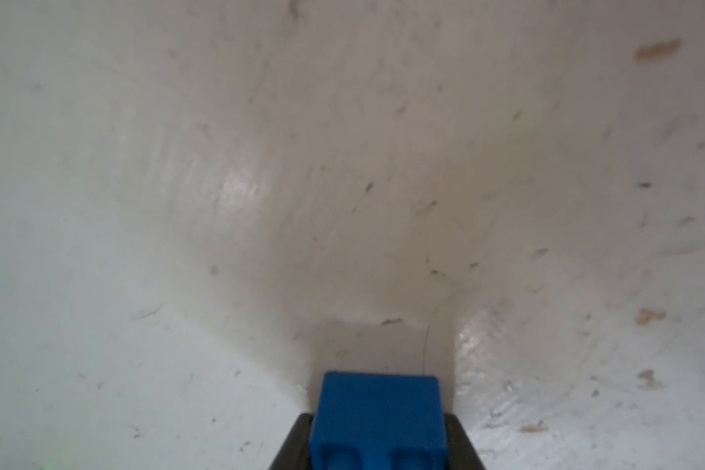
- fingers to the blue brick how far
Give it in mm.
- 22 millimetres
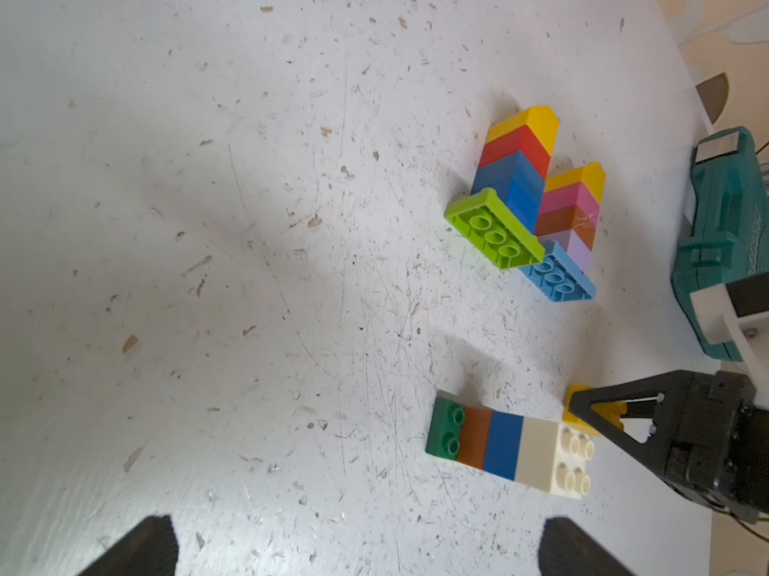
- fingers to the white lego brick at pixel (554, 446) how far
Give it in mm.
- 127 millimetres
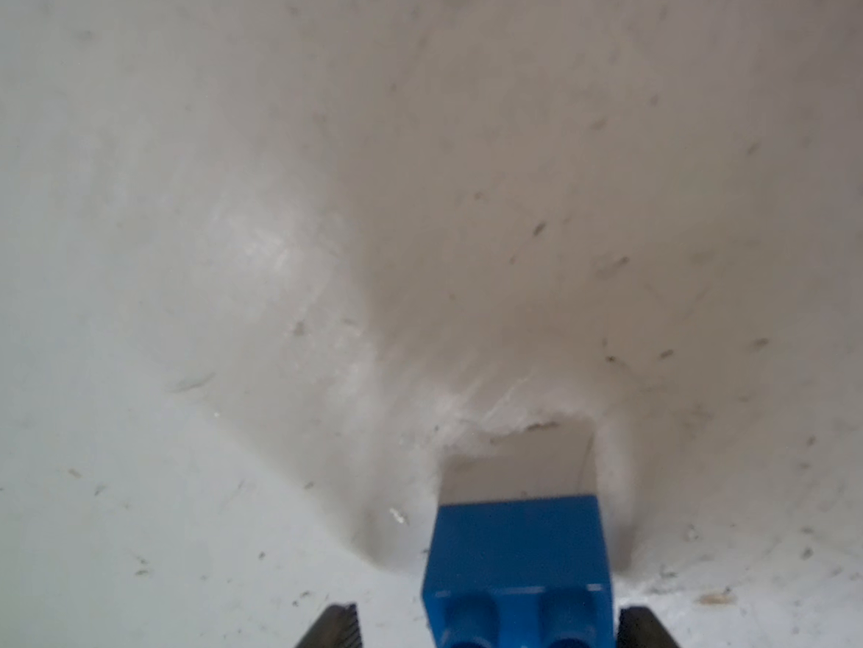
- fingers to the blue brick how far
Give it in mm.
- 22 millimetres
